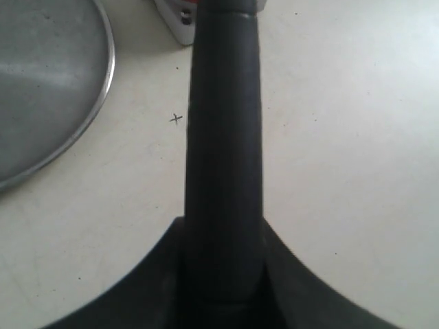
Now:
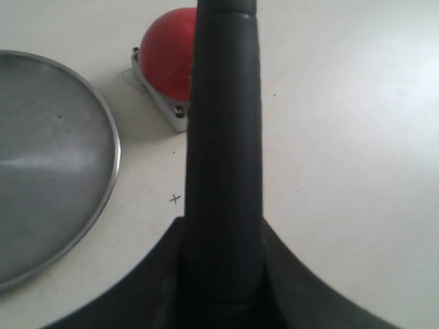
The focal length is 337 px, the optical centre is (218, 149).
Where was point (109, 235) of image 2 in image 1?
[100, 151]
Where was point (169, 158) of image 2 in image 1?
[171, 74]
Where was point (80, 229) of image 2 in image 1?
[66, 140]
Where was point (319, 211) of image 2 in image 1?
[339, 144]
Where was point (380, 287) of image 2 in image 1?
[402, 229]
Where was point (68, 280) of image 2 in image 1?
[51, 195]
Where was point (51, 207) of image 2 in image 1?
[34, 116]
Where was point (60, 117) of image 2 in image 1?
[48, 17]
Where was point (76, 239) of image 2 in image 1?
[61, 149]
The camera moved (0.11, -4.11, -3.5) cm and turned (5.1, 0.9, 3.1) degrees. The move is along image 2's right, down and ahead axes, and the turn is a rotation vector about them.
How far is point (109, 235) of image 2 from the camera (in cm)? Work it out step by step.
Match in image 1: (100, 151)
Lens distortion: small
Without the rotation = (100, 151) rotated by (-5.1, -0.9, -3.1) degrees = (94, 188)
Disparity in y = 188 - 235 = -47 px
Pixels from centre = 188 - 149 = 39 px
Depth = (focal length * move down - pixels from centre * move ahead) / disparity = (337 * (-4.11) - 39 * (-3.5)) / (-47) = (-1385.07 - (-136.5)) / (-47) = -1248.57 / (-47) = 26.6 cm
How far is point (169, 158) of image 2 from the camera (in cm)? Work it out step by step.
Match in image 1: (171, 74)
Lens distortion: small
Without the rotation = (171, 74) rotated by (-5.1, -0.9, -3.1) degrees = (163, 108)
Disparity in y = 108 - 158 = -50 px
Pixels from centre = 108 - 149 = -41 px
Depth = (focal length * move down - pixels from centre * move ahead) / disparity = (337 * (-4.11) - (-41) * (-3.5)) / (-50) = (-1385.07 - 143.5) / (-50) = -1528.57 / (-50) = 30.6 cm
